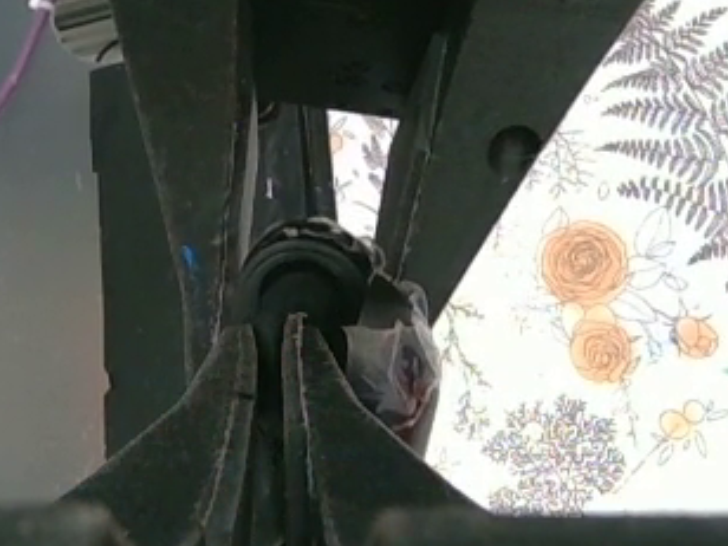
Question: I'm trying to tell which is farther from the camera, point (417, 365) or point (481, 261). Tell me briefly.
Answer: point (481, 261)

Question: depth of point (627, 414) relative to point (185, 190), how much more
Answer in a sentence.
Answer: That's about 267 mm.

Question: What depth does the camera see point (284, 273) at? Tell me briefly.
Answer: Depth: 157 mm.

